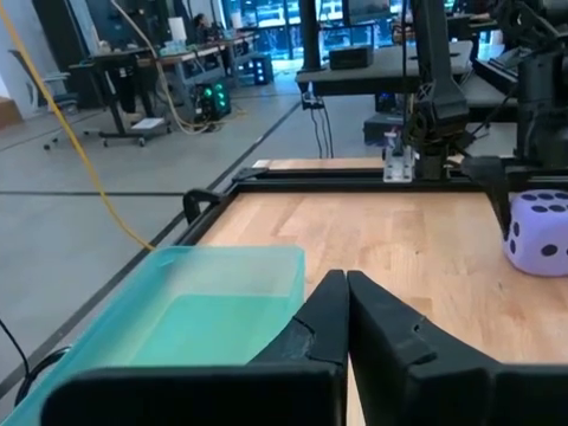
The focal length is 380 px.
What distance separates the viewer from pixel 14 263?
242.2cm

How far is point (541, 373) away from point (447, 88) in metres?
0.641

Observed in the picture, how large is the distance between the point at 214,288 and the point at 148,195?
2.831 metres

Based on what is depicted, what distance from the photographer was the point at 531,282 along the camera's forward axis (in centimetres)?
42.1

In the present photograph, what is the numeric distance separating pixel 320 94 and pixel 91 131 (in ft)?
15.541

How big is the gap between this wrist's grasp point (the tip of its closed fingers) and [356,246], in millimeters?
438

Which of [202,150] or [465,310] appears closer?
[465,310]

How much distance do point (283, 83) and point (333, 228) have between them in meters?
5.875

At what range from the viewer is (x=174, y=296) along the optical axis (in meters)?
0.480

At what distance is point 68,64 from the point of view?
506.1cm

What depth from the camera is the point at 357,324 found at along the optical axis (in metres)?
0.085

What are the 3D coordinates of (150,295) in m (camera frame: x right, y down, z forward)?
(-0.152, 0.095, 0.450)

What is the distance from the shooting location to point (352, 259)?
1.680 ft

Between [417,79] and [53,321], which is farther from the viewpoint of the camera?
[53,321]

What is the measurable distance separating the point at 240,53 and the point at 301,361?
6.241 metres

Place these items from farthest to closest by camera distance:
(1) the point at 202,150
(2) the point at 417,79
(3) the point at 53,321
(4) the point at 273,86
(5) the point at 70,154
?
(4) the point at 273,86 > (5) the point at 70,154 > (1) the point at 202,150 > (3) the point at 53,321 > (2) the point at 417,79

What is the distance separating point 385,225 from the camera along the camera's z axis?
57.9cm

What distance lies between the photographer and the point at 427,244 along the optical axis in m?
0.518

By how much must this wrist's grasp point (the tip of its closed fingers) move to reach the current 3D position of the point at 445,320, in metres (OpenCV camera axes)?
(0.153, 0.093, 0.283)

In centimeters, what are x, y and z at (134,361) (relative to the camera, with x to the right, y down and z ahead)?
(-15.3, 15.3, 40.1)

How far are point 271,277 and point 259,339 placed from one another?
0.233 feet

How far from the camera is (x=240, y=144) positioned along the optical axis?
4.028 meters

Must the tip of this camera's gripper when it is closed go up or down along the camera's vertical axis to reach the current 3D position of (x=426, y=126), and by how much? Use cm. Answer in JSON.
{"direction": "up", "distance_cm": 16.3}

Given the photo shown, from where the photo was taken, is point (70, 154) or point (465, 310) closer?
point (465, 310)

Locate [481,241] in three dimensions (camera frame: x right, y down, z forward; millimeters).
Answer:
(270, 40, 506)

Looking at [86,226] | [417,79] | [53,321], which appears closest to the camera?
[417,79]

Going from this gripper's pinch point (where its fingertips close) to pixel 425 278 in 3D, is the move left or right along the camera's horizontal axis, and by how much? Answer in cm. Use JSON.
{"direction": "right", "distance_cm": 15.5}
